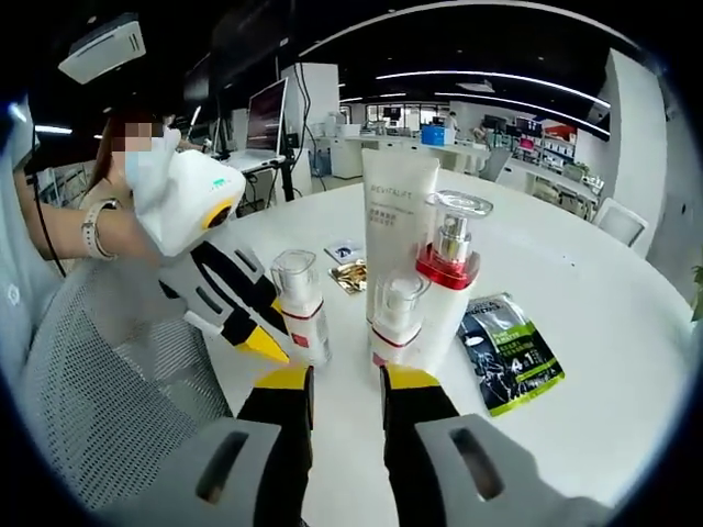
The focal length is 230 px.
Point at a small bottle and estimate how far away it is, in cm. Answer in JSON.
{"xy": [293, 273], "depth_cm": 14.5}
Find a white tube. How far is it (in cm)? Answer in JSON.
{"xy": [399, 180], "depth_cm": 14.0}
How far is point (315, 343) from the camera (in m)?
0.185
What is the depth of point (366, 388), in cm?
19.1
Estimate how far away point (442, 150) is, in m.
2.398
